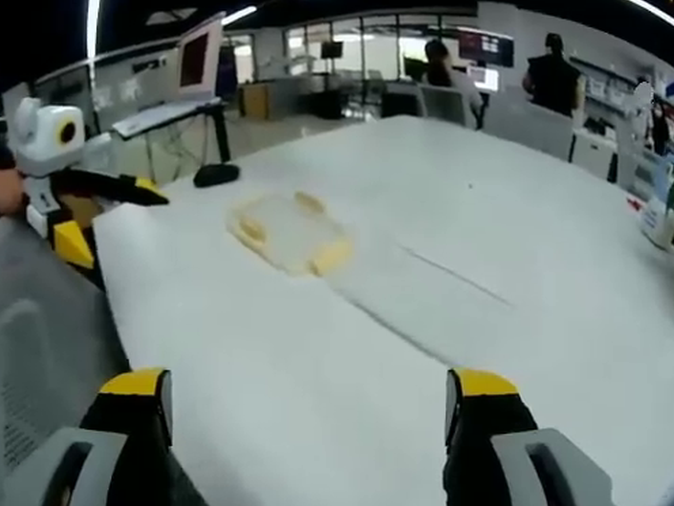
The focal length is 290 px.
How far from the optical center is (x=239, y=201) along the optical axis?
0.461m

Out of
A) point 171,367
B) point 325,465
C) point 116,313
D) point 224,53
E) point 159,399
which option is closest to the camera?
point 159,399

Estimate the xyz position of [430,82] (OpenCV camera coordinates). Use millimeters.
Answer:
(727, -1246, 1793)

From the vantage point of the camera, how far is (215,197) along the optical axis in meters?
0.477

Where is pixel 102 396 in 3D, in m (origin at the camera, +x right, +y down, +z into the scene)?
(-0.077, 0.051, 0.064)

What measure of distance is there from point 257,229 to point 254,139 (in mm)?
3718

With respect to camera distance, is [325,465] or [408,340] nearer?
[325,465]

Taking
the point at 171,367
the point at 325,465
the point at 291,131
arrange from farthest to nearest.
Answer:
the point at 291,131, the point at 171,367, the point at 325,465

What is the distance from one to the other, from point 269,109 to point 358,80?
1.779m

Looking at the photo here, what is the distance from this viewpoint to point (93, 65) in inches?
118.57

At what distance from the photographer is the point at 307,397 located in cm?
20.1

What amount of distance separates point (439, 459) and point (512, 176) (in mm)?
635

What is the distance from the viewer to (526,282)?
297 millimetres

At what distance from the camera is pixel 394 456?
162 mm

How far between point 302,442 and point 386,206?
1.170 ft

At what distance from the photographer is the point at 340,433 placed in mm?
178

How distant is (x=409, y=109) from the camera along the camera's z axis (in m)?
3.862

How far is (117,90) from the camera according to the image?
11.660 ft

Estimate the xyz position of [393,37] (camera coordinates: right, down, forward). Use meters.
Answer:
(1.208, -4.079, 4.318)

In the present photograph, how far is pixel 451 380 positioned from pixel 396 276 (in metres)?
0.215

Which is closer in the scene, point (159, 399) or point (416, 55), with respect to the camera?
point (159, 399)

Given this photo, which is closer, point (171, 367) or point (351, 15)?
point (171, 367)

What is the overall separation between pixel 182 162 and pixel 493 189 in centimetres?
104.7
